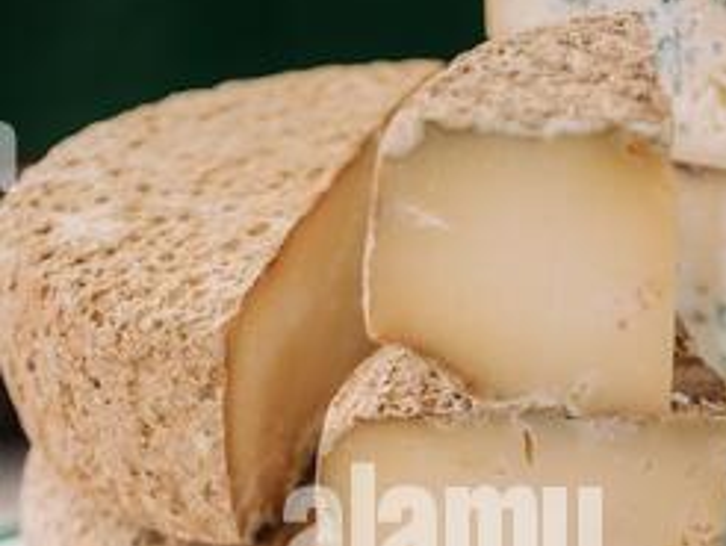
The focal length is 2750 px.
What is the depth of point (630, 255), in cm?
81.3
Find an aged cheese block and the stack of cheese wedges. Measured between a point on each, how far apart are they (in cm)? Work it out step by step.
Aged cheese block: pixel (520, 520), depth ≈ 85.5 cm
Stack of cheese wedges: pixel (538, 417), depth ≈ 83.5 cm
Gap across the image ≈ 3.1 cm
Depth gap = 85.5 - 83.5 = 2.0 cm
Total distance = √(gap across the image² + depth gap²) = √(3.1² + 2.0²) = 3.7 cm
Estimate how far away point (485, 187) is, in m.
0.803
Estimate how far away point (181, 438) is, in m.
0.879
